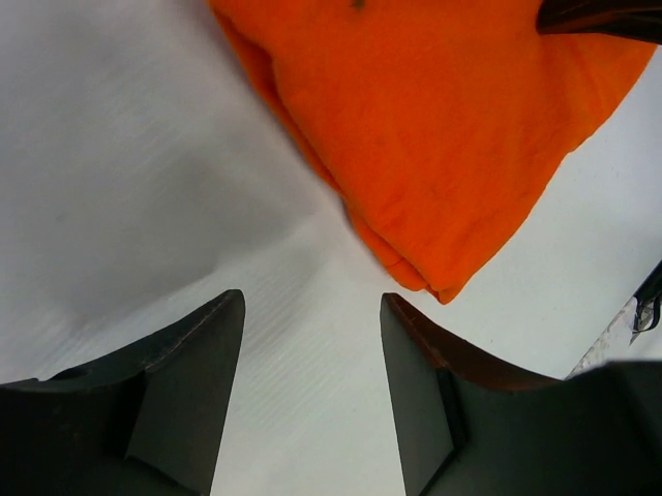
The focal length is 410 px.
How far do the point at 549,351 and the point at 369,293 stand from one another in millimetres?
280

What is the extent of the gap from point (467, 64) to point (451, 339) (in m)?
0.134

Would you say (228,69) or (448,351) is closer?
(448,351)

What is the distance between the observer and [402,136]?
0.167 meters

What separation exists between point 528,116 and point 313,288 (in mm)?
140

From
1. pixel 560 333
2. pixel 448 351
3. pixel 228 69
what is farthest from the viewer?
pixel 560 333

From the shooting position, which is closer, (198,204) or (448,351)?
(448,351)

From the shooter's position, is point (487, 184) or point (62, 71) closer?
point (62, 71)

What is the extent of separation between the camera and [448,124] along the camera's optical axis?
0.587 feet

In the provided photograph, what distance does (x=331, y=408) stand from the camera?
0.770 ft

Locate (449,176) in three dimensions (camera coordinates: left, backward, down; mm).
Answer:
(-57, -187, -36)

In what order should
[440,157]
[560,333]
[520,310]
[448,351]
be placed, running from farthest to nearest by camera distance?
[560,333], [520,310], [440,157], [448,351]

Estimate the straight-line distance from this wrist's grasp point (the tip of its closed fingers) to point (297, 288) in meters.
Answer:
0.040

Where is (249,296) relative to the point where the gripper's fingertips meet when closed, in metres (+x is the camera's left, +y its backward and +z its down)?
(0.028, -0.025, 0.001)

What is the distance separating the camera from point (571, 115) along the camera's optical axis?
217mm

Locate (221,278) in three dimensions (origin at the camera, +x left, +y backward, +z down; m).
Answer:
(0.043, -0.164, 0.010)

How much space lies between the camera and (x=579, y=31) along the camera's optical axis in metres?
0.196

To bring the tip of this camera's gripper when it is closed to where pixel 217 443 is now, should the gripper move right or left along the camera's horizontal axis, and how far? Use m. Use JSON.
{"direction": "left", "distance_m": 0.027}

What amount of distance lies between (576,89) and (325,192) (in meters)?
0.153

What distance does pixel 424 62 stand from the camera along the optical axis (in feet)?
0.534

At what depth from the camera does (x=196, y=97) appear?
134 mm

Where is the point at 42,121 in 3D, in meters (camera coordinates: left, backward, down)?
(0.081, -0.114, -0.038)

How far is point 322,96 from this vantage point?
14.3cm

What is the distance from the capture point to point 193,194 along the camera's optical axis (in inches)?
5.73

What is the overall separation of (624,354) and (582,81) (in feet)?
1.644

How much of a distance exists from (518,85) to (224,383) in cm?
19.0

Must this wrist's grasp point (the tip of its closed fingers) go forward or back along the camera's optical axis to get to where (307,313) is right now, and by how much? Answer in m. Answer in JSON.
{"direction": "forward", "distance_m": 0.048}
